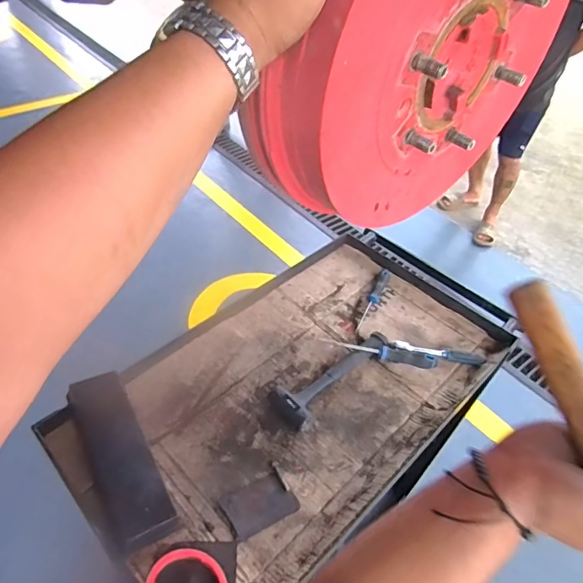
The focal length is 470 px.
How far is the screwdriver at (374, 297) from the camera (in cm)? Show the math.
Edge pixels: (389, 271), (356, 332)
Actual span across the line of sight: about 15.6 cm
Span in pixels = sqrt((389 - 356)^2 + (332 - 271)^2) = 69 px
Depth = focal length * actual span / span in pixels = 470 * 15.6 / 69 = 106.3 cm
